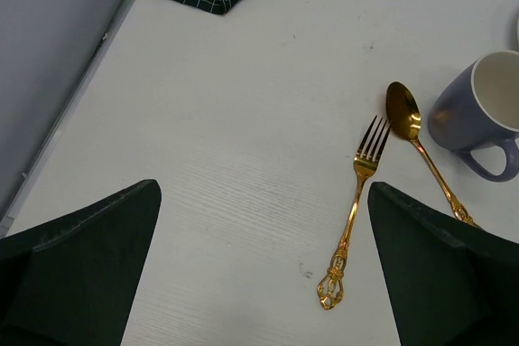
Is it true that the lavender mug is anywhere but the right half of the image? no
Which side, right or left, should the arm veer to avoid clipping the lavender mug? left
